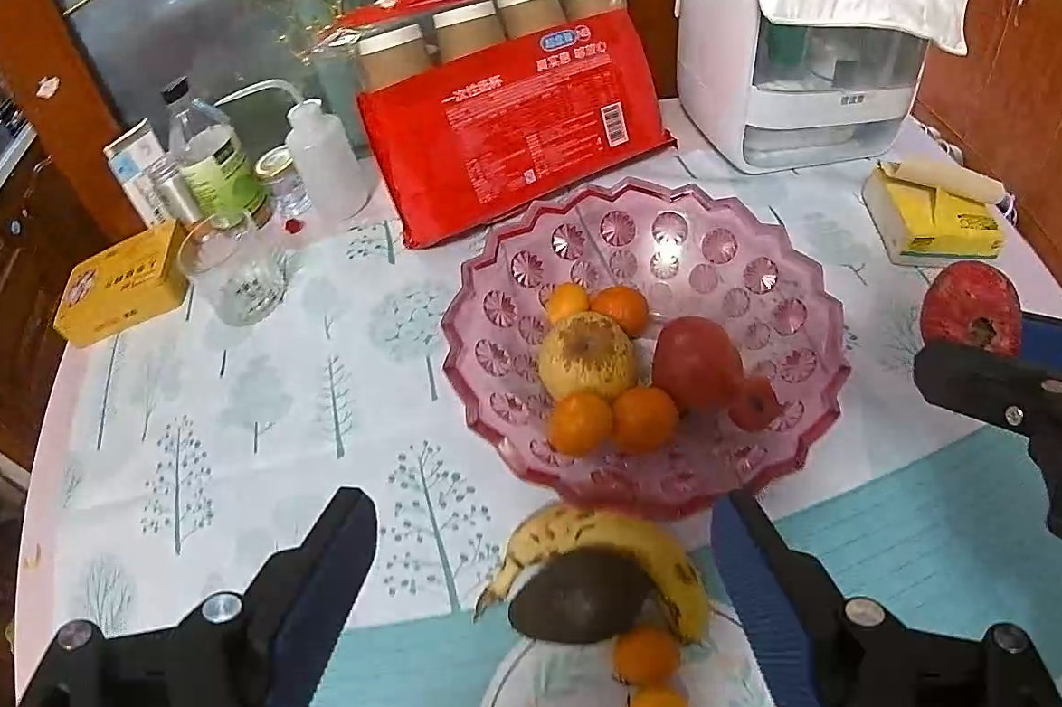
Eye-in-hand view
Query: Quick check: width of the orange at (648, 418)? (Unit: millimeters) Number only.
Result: 42
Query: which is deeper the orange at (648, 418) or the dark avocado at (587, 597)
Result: orange
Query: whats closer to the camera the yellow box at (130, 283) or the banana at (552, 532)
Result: banana
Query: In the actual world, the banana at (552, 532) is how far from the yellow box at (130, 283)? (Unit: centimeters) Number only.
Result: 50.5
